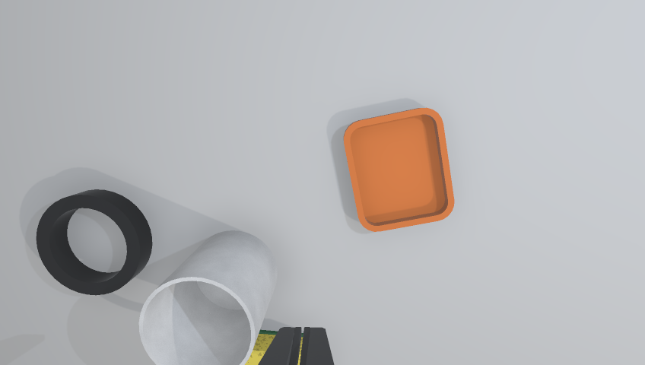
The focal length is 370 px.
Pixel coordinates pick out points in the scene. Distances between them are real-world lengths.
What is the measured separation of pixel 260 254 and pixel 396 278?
140mm

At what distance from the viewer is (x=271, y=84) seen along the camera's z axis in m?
0.344

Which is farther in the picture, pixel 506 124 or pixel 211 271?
pixel 506 124

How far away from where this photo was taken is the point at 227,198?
1.202 ft

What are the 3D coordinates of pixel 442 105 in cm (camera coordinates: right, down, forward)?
(11.0, -7.1, 34.1)

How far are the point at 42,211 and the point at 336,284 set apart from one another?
30.8cm

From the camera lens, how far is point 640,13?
1.050 ft

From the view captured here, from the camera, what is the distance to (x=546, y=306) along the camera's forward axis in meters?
0.375

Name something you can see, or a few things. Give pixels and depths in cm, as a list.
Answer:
- mug (208, 309): 37.0 cm
- tray (399, 169): 35.1 cm

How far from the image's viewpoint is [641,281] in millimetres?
366

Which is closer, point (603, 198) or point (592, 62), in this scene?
point (592, 62)

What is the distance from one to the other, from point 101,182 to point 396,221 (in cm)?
29.3

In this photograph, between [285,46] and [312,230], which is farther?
[312,230]

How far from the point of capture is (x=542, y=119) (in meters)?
0.340

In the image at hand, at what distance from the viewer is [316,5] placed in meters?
0.329

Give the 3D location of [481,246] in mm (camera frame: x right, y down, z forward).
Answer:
(157, 63, 366)

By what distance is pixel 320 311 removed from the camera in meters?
0.386

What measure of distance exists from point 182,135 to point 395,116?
0.663ft
